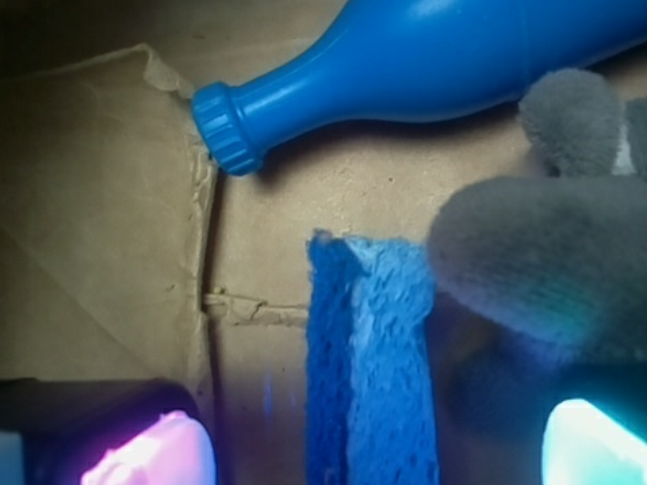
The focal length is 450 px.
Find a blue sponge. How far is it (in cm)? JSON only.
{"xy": [370, 438], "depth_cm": 6.6}
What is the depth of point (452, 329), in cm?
9.4
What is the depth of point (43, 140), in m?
0.101
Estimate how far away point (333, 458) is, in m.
0.066
